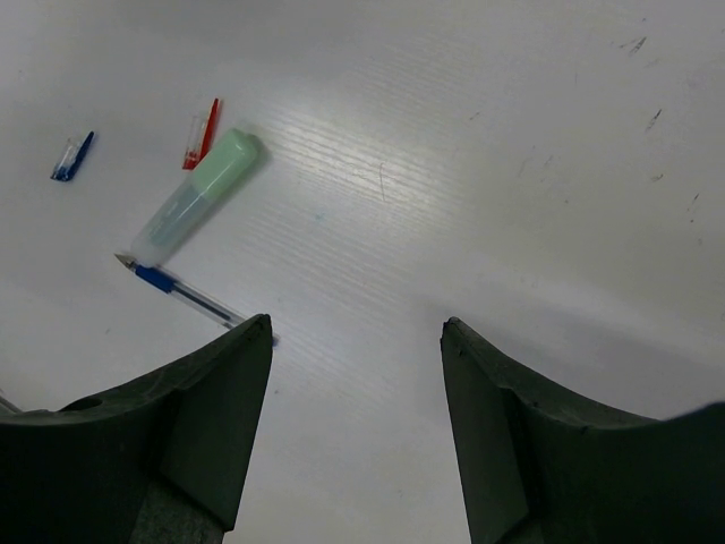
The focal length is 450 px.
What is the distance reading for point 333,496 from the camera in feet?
0.95

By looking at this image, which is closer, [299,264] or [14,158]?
[299,264]

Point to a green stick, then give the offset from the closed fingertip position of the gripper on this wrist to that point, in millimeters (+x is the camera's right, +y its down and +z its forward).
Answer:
(193, 197), offset (-108, -64, 133)

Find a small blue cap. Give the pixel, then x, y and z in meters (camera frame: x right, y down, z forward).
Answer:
(71,156), at (-0.223, -0.083, 0.327)

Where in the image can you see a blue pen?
[187, 292]

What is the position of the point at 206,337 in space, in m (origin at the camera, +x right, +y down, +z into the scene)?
(-0.115, 0.047, 0.307)

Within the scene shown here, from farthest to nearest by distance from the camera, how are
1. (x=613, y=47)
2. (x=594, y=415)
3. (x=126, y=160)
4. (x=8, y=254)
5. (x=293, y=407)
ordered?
(x=8, y=254) > (x=126, y=160) > (x=293, y=407) > (x=613, y=47) > (x=594, y=415)

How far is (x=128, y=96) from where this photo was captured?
0.31 meters

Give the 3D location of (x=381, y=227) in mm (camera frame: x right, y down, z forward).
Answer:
(5, -24, 263)

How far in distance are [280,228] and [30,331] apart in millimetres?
247

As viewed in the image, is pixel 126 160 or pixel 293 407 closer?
pixel 293 407

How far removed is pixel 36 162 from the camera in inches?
13.34

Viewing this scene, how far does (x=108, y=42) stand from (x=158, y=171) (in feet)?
0.32

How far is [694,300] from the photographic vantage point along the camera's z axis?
21.8cm

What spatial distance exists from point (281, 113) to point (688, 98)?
21.8cm

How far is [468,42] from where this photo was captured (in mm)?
238

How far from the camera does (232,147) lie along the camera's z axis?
0.27m

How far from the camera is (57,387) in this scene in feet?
1.17

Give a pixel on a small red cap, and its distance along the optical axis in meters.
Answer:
(202, 133), 0.292 meters

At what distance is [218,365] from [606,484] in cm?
7.9

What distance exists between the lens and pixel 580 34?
22.2cm
